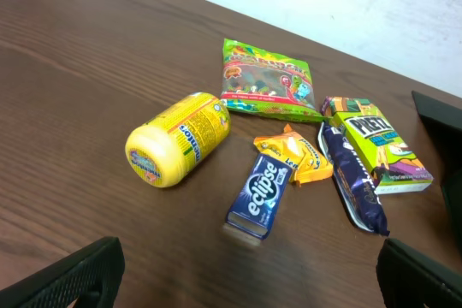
| the container at (174, 140) from gripper fingertips (millimetres) | 148 |
| the box at (401, 175) fingertip range (millimetres) | 268 |
| forward distance from the fingertips along the approach axis to the blue packet at (252, 210) (millimetres) | 121 |
| the blue packet at (252, 210) lateral displacement from the jaws (millimetres; count right as positive) | +4 |
